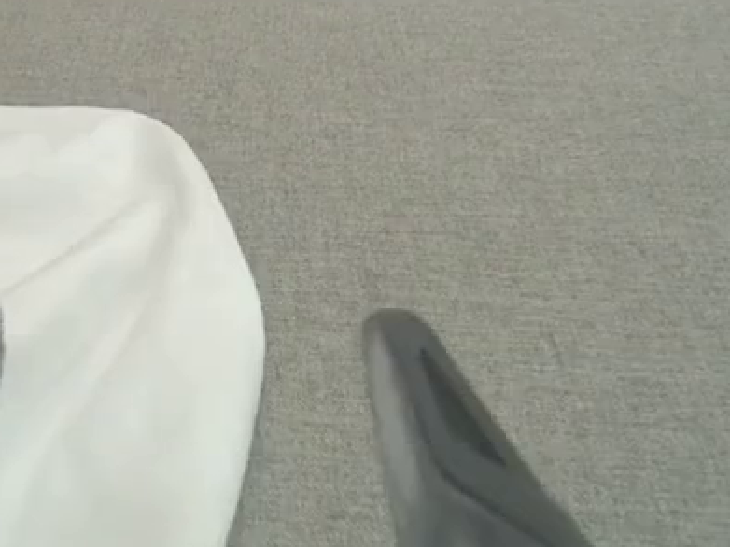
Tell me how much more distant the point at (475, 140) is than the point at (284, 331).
Around 5.4 cm, I think.
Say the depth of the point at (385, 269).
The depth is 22.2 cm.
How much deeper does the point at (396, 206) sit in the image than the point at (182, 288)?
Looks like 4.5 cm.
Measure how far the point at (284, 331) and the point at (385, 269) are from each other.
Just about 3.1 cm.
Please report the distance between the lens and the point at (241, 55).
It's roughly 28.0 cm from the lens.
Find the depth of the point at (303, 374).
Roughly 19.8 cm from the viewpoint.
